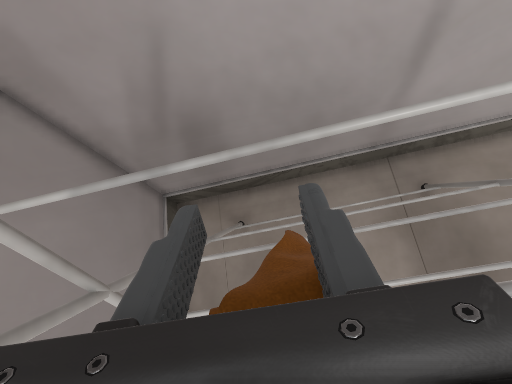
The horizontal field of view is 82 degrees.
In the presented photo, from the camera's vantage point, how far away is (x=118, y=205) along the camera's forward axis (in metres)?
0.783

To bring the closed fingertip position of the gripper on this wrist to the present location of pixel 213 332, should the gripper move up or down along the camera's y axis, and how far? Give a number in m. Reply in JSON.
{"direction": "down", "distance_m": 0.019}

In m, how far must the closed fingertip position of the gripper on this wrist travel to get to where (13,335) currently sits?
0.203

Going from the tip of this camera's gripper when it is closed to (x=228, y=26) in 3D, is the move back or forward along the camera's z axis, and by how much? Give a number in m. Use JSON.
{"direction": "forward", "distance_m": 0.319}

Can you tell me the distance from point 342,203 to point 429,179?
0.920 feet

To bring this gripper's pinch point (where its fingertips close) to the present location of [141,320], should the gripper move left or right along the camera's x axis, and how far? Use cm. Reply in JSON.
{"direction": "left", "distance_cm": 3.0}

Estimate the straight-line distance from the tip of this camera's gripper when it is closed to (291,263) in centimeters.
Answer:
3.9

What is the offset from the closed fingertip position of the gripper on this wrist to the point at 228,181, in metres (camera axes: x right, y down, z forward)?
(-0.090, -0.045, 0.846)

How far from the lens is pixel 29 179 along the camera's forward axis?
1.777ft

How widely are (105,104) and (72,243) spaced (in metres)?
0.290

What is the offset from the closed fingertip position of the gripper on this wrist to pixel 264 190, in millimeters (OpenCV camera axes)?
(33, -15, 904)

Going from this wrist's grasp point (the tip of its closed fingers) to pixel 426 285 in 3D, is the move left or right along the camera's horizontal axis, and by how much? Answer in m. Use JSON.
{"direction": "right", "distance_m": 0.037}

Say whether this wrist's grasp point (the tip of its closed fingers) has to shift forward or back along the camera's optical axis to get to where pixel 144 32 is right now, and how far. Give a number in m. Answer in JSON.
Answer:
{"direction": "forward", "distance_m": 0.308}

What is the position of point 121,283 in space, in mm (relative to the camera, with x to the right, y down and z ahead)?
(-153, 104, 337)

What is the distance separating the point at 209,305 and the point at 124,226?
383 mm

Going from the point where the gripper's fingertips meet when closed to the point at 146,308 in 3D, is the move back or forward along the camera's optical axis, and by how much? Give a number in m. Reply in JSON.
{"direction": "back", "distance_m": 0.063}

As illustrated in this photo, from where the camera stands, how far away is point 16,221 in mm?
501

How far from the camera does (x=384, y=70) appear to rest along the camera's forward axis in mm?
618

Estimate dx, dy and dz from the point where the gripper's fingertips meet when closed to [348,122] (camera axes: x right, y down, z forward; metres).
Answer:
(0.054, -0.049, 0.013)

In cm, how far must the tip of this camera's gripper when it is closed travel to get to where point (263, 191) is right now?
90.4
